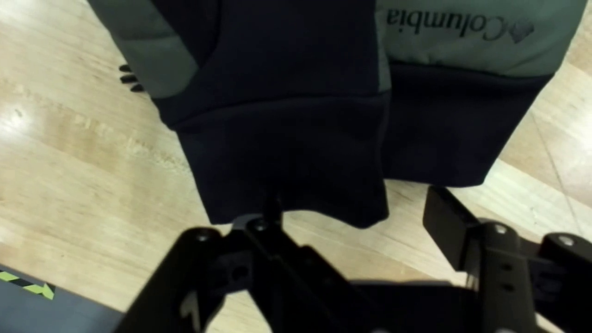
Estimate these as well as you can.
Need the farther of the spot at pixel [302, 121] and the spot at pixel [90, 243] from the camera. The spot at pixel [90, 243].
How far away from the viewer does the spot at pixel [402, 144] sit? 16.3 centimetres.
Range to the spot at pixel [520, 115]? 15.1 centimetres.
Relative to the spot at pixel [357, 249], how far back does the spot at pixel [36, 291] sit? 138.1 centimetres.
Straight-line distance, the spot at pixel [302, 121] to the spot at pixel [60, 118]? 14.2 centimetres.
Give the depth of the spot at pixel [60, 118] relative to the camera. 18.6 centimetres.
